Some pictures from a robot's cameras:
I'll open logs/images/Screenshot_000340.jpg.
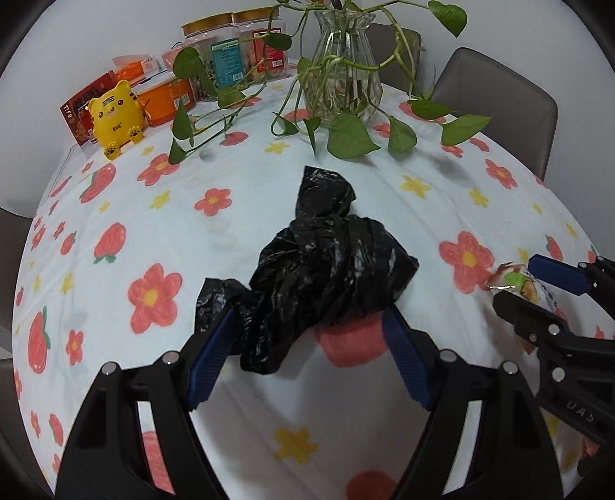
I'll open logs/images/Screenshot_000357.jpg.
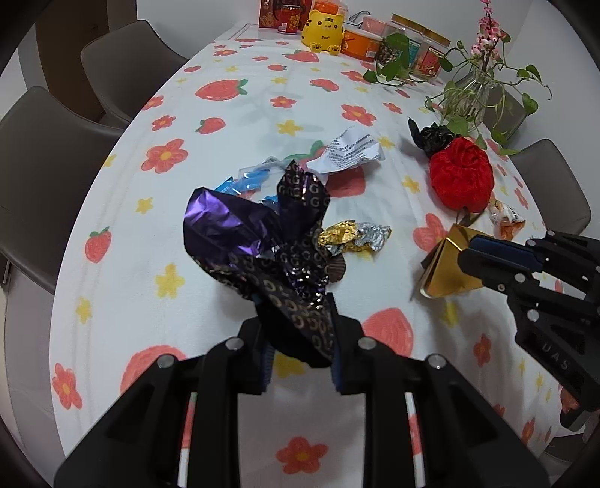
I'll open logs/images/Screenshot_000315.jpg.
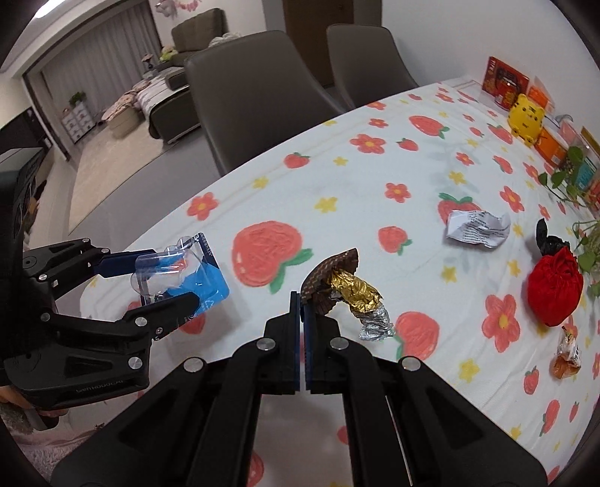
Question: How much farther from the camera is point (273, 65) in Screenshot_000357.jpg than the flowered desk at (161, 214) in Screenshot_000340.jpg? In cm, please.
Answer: 15.0 cm

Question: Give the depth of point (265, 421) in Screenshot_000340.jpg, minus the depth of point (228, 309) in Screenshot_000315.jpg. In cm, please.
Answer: -10.3 cm

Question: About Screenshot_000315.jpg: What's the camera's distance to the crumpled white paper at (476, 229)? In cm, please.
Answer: about 20.0 cm

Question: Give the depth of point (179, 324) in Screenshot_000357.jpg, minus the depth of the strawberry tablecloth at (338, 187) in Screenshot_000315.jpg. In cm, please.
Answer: -13.5 cm

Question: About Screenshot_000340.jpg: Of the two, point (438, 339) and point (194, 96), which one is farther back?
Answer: point (194, 96)

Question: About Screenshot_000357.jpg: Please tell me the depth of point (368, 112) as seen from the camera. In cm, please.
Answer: about 29.1 cm

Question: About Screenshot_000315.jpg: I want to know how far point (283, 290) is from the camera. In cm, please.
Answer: about 20.9 cm

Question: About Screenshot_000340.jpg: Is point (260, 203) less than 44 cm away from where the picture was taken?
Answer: yes

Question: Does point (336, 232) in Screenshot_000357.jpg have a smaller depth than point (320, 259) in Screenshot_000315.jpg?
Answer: yes

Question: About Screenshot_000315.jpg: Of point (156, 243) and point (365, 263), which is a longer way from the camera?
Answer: point (156, 243)

